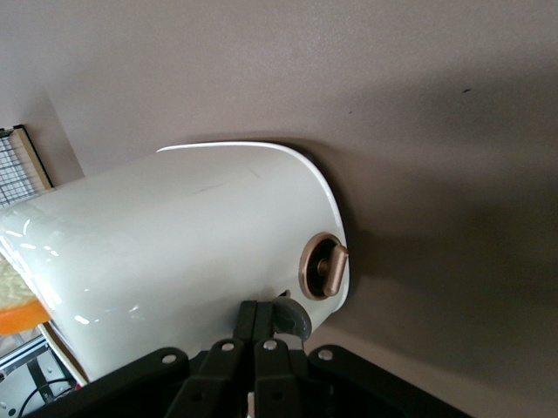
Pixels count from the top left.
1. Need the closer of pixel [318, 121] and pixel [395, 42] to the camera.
Pixel [395, 42].
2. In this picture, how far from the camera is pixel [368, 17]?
16.6 centimetres.
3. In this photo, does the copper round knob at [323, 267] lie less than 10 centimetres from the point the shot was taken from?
Nope.
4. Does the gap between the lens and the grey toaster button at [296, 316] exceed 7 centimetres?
Yep.
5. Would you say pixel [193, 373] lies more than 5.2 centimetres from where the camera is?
Yep.
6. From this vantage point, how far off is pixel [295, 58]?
20.3 centimetres.
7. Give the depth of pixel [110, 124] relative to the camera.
41.6 centimetres.
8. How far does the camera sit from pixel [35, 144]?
70.9 centimetres.
